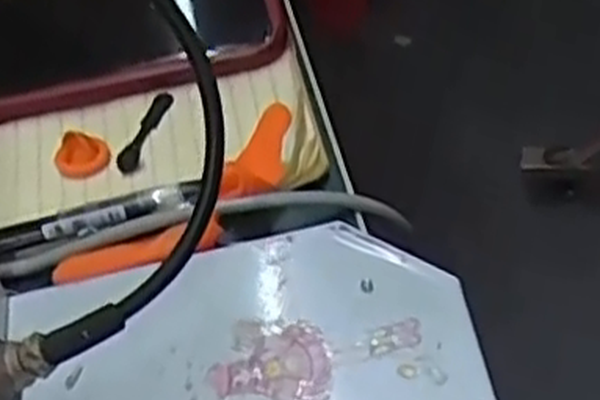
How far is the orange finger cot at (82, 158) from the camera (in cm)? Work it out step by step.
Edges: (54, 155), (111, 155)
True size: about 2.2 cm
Size in the image = 111 - 54 = 57 px
Focal length: about 930 px
Distance = focal length * true size / size in the image = 930 * 2.2 / 57 = 35.9 cm
